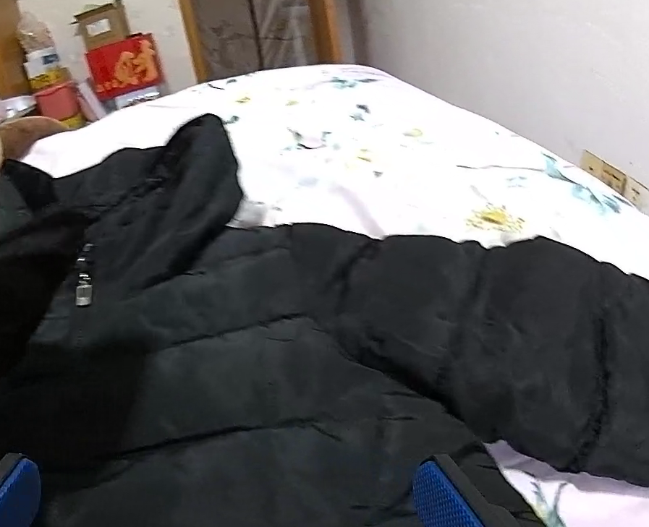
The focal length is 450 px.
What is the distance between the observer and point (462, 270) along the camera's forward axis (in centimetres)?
29.8

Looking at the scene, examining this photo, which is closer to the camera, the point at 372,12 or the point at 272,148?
the point at 272,148

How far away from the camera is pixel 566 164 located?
0.446 m

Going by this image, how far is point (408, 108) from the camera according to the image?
0.635 m

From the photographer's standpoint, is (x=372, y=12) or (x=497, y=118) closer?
(x=497, y=118)

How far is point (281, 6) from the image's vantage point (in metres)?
2.697

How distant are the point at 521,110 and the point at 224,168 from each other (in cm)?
133.7

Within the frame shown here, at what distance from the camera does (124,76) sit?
2232 mm

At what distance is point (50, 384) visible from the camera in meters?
0.254

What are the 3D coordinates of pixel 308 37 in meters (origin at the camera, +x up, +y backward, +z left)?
(1.595, -2.867, 0.033)

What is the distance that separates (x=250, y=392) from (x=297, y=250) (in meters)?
0.133

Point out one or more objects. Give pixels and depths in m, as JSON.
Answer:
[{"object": "bed", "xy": [408, 151], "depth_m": 0.515}]

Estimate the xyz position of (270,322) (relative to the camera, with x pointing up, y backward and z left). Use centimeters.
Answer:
(-3.9, -29.1, 3.5)

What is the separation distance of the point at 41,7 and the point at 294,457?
2878 millimetres

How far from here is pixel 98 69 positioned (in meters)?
2.160

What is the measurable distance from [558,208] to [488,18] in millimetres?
1366

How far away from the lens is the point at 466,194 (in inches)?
16.21

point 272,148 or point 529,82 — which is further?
point 529,82
